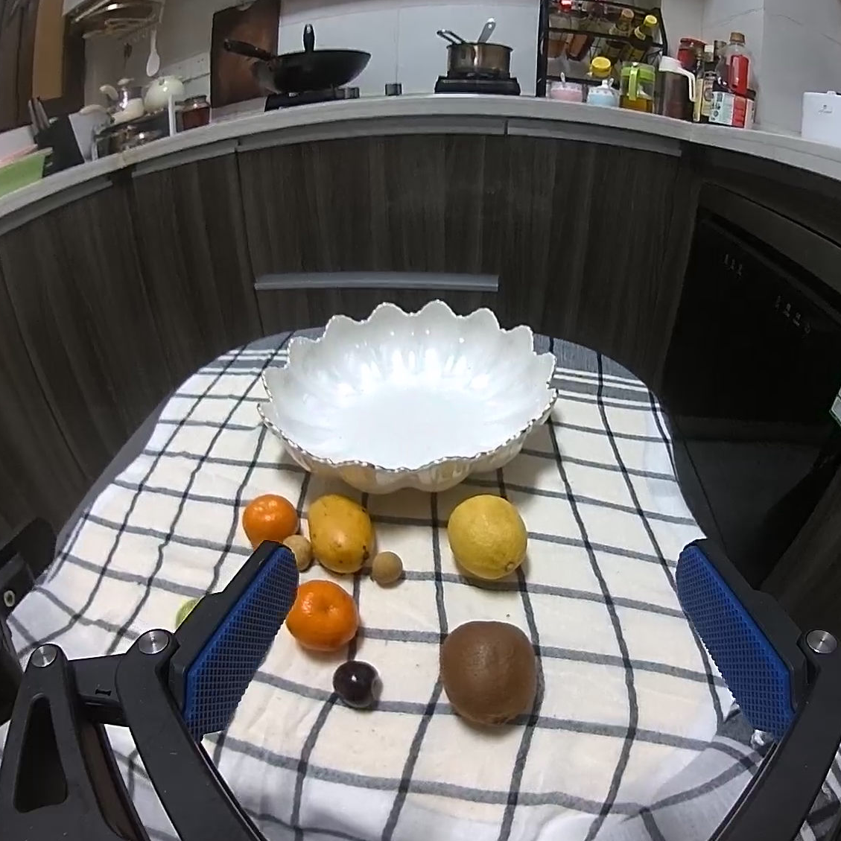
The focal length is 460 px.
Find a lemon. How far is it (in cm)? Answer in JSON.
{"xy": [487, 535], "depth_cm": 29.5}
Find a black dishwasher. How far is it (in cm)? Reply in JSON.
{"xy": [778, 359], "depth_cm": 54.7}
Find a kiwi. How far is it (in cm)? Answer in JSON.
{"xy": [489, 672], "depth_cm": 21.4}
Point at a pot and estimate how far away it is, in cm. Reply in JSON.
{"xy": [477, 54], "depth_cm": 85.2}
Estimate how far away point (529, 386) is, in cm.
45.5
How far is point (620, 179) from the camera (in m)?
0.810
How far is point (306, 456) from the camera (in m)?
0.330
